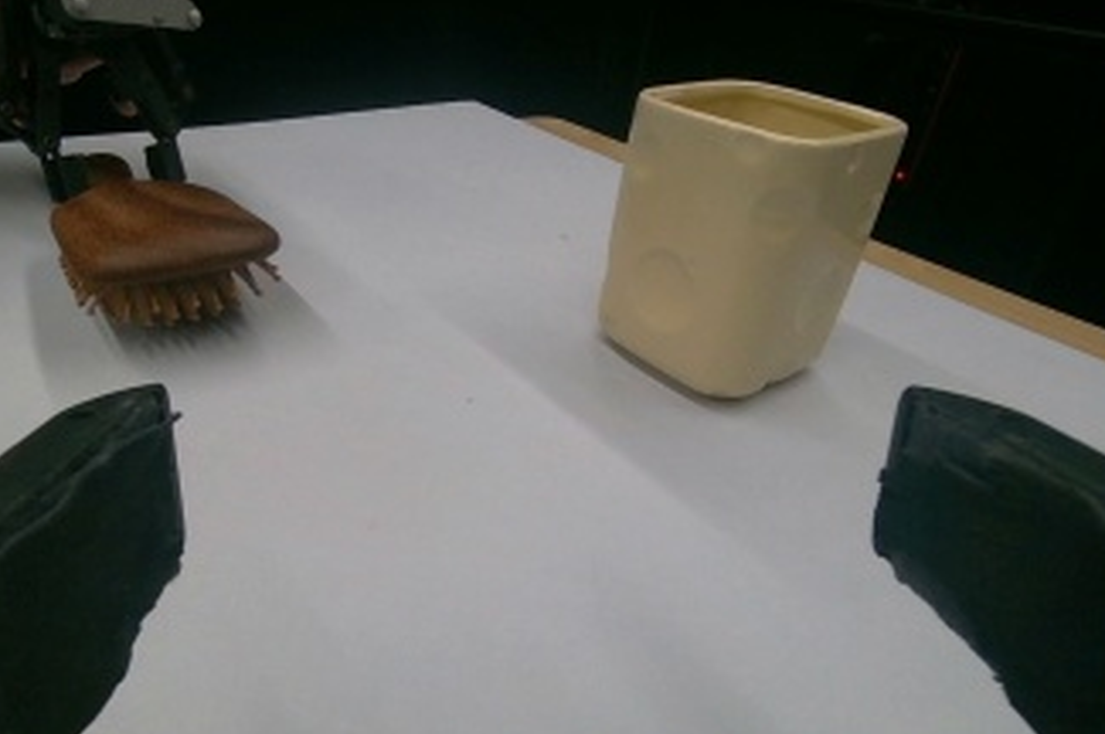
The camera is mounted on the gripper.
- grip width for the cup: 3.8 inches
